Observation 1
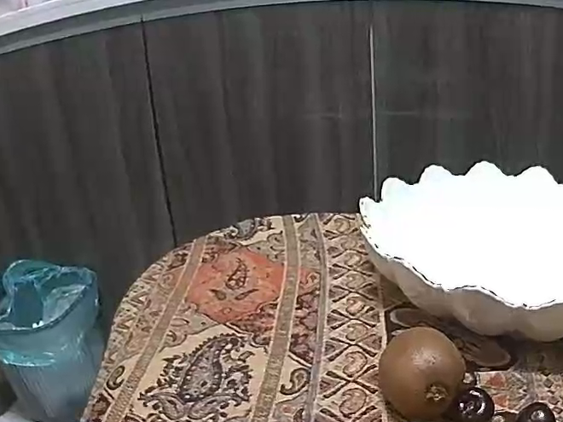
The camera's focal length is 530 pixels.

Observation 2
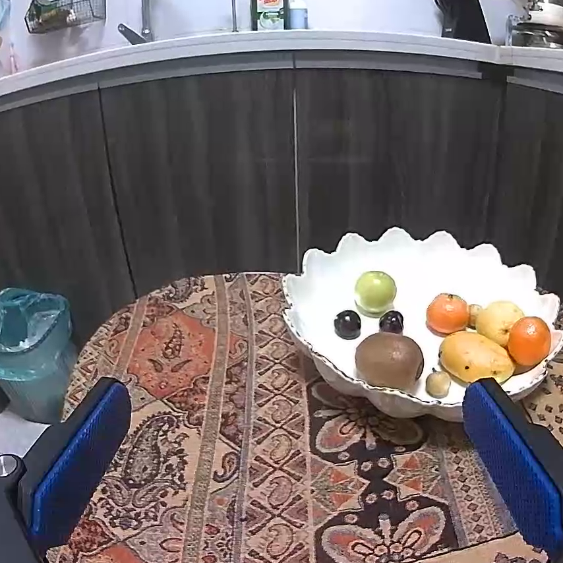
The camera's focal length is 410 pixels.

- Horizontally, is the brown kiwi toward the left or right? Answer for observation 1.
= right
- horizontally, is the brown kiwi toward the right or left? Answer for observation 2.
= right
